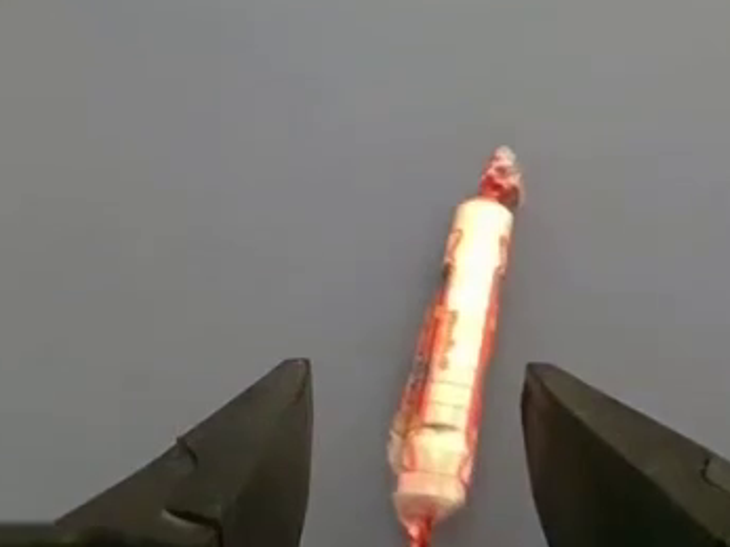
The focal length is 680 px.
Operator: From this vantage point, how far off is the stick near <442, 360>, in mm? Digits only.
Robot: 131
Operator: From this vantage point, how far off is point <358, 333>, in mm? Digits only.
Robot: 145
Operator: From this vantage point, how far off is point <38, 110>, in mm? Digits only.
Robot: 173
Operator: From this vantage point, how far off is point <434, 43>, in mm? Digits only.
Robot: 178
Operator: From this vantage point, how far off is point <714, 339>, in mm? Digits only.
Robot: 141
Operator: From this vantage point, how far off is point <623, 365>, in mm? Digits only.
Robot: 140
